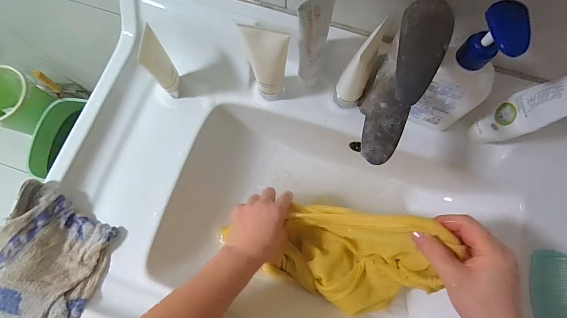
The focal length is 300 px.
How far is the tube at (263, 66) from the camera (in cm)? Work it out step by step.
Edges: (264, 28), (264, 99)
True size ≈ 9.4 cm
Apparent size = 99 − 28 = 71 px
Depth = focal length × true size ÷ apparent size = 300 × 9.4 ÷ 71 = 39.7 cm
